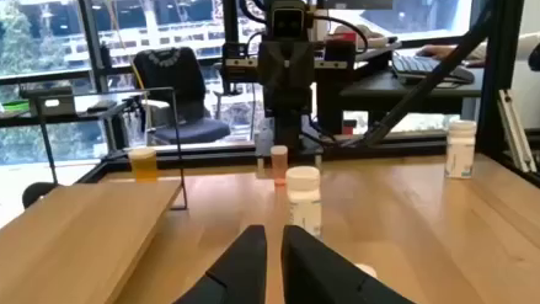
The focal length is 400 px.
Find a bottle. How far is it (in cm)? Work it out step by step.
Pixel: (460, 153)
Opposite edges: (458, 178), (462, 120)
Span in the image = √((462 - 458)² + (178 - 120)²) = 58 px
Real span ≈ 9.0 cm
Distance from the camera = focal length · real span / span in the image = 400 · 9.0 / 58 = 62.1 cm
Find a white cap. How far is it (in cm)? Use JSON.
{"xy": [140, 153], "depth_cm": 69.0}
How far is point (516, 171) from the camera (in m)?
0.641
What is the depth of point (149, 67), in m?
2.925
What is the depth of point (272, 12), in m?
0.558
